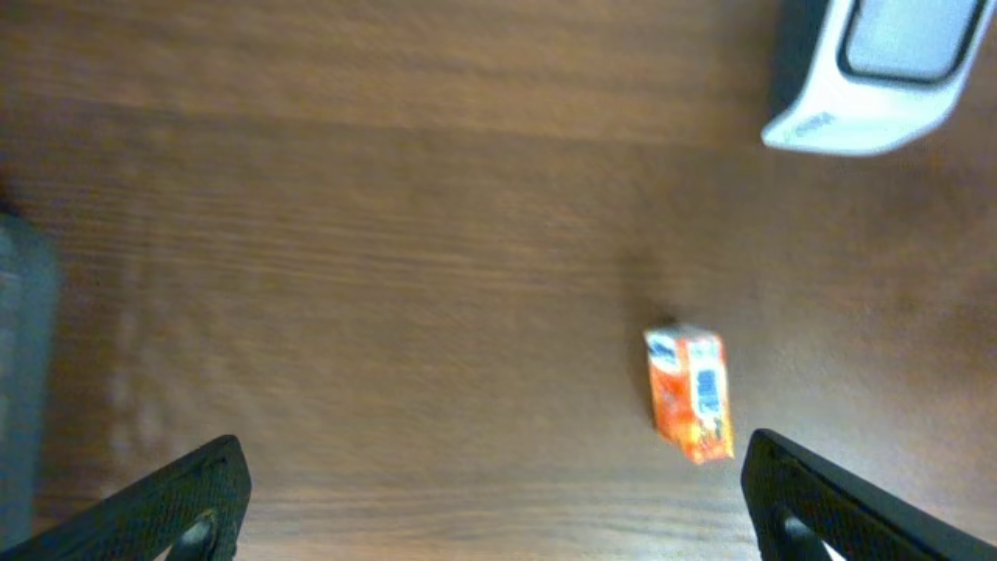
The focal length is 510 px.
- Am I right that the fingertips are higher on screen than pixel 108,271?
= no
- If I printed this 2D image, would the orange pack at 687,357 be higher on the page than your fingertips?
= yes
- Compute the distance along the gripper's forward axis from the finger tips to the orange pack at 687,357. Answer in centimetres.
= 17.3
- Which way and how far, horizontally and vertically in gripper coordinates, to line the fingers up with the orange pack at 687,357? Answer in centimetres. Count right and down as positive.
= [10.9, 9.6]
